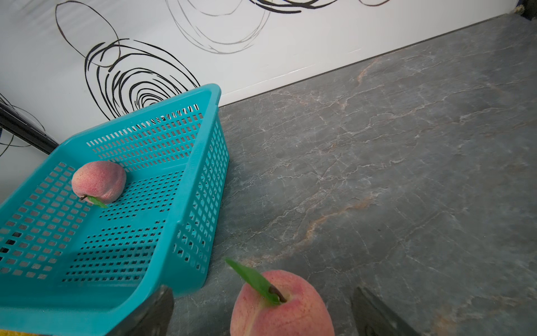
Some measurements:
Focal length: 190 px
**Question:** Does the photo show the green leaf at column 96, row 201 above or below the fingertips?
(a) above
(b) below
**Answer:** (a) above

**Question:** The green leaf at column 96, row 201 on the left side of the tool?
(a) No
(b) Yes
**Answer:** (b) Yes

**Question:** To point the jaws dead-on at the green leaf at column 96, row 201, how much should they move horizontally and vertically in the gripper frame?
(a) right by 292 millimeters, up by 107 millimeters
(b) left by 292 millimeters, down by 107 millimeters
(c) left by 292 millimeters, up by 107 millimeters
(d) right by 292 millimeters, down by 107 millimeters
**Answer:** (b) left by 292 millimeters, down by 107 millimeters

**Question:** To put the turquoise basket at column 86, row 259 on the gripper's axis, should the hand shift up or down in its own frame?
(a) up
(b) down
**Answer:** (b) down

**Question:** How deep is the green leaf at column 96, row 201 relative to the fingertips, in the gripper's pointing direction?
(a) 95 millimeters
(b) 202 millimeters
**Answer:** (b) 202 millimeters

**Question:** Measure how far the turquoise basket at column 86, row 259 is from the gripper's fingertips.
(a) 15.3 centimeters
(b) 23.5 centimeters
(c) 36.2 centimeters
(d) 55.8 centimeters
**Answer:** (c) 36.2 centimeters

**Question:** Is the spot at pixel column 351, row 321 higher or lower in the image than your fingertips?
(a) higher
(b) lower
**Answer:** (b) lower

